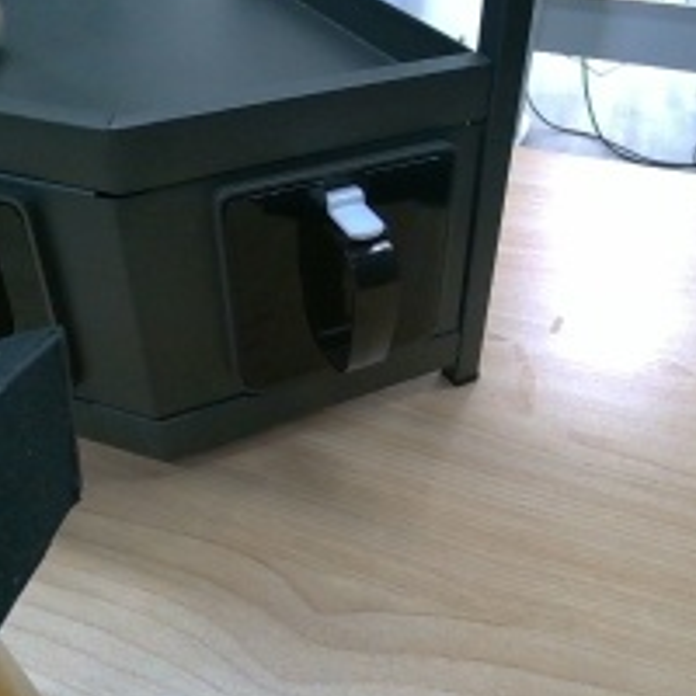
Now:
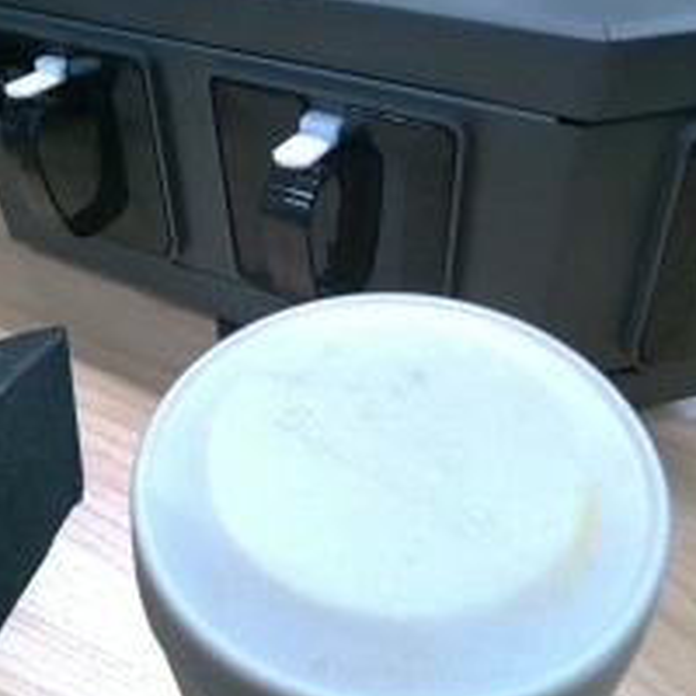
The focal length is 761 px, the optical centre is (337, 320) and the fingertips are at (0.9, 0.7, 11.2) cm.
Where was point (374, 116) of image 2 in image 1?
out of view
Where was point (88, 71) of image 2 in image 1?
out of view
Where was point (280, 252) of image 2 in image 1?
out of view
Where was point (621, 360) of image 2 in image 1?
[234, 386]
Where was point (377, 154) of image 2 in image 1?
out of view
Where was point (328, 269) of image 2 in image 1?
out of view
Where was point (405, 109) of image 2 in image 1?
out of view
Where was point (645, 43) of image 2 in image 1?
[144, 129]
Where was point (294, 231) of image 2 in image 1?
out of view
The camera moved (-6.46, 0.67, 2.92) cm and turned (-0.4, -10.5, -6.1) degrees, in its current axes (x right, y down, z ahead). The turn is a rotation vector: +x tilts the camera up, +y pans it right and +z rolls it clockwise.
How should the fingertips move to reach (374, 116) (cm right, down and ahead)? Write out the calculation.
Same point in image 1: out of view, so can't triangulate
Depth by eye: about 18.0 cm
Right of the camera = (x - centre x) * depth / focal length = (374 - 337) * 18.0 / 761 = 0.9 cm
Down from the camera = (y - centre y) * depth / focal length = (116 - 320) * 18.0 / 761 = -4.8 cm
Offset = (right, down, depth) - fingertips = (0.9, -4.8, 18.0) - (0.9, 0.7, 11.2) = (0.0, -5.5, 6.8) cm
If I closed now, would that point be between the fingertips? no
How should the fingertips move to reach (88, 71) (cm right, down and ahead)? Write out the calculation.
Same point in image 1: out of view, so can't triangulate
Depth by eye: about 22.1 cm
Right of the camera = (x - centre x) * depth / focal length = (88 - 337) * 22.1 / 761 = -7.2 cm
Down from the camera = (y - centre y) * depth / focal length = (71 - 320) * 22.1 / 761 = -7.2 cm
Offset = (right, down, depth) - fingertips = (-7.2, -7.2, 22.1) - (0.9, 0.7, 11.2) = (-8.1, -7.9, 10.9) cm
If I closed now, would that point be between the fingertips? no
